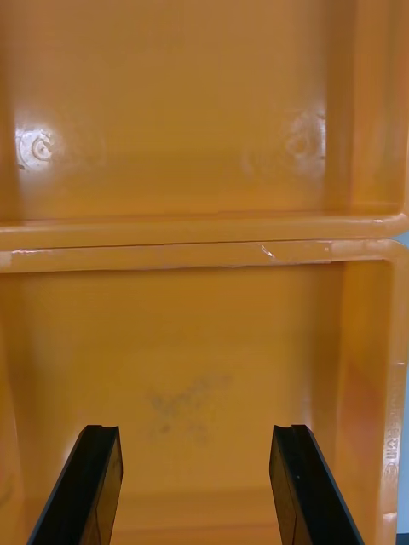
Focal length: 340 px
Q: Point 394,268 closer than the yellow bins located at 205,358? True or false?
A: true
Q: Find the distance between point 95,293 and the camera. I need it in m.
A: Point 95,293 appears at a camera distance of 0.291 m.
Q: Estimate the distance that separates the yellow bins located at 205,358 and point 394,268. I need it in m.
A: The distance of the yellow bins located at 205,358 from point 394,268 is about 0.169 m.
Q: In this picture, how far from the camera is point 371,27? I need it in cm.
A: The depth of point 371,27 is 25.4 cm.
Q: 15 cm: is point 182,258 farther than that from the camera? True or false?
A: true
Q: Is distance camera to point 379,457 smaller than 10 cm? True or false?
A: false
